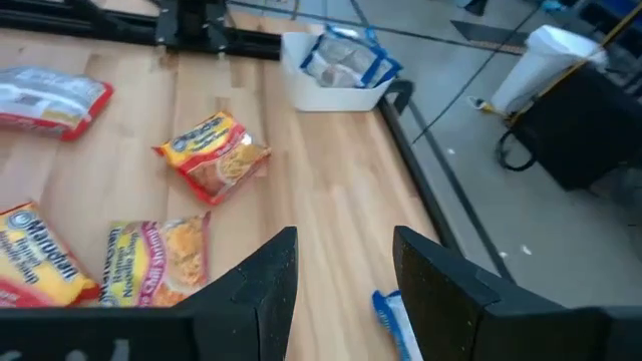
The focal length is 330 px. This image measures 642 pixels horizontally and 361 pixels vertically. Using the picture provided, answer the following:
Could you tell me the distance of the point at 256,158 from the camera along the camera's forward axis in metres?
0.460

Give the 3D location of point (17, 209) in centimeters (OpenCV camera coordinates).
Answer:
(-31.0, 2.7, 33.0)

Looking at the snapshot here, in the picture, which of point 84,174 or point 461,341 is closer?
point 461,341

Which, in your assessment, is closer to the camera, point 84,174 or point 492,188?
point 84,174

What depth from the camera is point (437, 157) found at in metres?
2.044

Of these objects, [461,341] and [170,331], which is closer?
[170,331]

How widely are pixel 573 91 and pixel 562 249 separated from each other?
0.974m

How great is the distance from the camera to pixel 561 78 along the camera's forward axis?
205.7cm

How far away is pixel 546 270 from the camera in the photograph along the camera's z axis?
5.586 ft

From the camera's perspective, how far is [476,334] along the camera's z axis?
2.41 inches

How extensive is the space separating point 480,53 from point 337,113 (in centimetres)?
335.4

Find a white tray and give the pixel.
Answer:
(336, 92)

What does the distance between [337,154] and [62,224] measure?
39.0 cm

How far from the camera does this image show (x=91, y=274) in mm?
340

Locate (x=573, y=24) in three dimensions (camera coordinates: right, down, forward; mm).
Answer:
(3279, -2036, 4118)

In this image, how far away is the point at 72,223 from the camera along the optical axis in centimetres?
36.8

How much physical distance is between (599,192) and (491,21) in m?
2.684

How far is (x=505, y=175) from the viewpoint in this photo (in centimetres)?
211.5
